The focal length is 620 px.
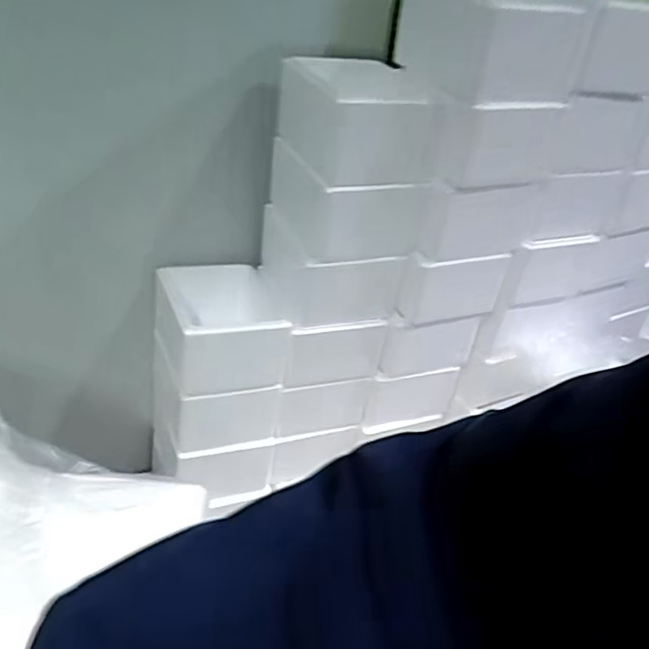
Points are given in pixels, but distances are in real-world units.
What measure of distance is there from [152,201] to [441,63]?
0.50 metres

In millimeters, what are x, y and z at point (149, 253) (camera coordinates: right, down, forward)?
(-306, -125, 1088)

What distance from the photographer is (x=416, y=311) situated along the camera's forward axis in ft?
3.37

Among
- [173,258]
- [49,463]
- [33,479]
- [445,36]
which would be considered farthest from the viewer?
[173,258]

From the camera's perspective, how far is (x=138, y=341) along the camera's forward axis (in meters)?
1.20

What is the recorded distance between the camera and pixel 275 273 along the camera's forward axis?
3.517 ft

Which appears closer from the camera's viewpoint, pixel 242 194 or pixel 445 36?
pixel 445 36

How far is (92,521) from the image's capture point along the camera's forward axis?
56.7 centimetres

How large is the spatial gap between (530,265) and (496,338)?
15.3cm

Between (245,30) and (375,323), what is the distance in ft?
1.59

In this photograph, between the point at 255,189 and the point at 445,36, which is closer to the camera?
the point at 445,36

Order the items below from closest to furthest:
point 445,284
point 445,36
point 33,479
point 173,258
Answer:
point 33,479
point 445,36
point 445,284
point 173,258

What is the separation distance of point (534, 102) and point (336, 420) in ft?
2.04

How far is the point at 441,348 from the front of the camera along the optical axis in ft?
3.59

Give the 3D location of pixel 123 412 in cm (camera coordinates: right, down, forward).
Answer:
(-40.5, 17.6, 124.9)

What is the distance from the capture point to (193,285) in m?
1.06

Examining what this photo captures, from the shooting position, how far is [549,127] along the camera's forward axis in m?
0.88

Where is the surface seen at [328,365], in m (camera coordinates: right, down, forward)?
(0.007, 0.069, 1.045)

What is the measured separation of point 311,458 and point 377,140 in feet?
1.97

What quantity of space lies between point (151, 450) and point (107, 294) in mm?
356

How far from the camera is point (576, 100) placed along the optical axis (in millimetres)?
872

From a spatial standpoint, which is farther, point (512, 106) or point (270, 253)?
point (270, 253)

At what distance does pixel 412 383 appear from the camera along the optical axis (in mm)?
1133
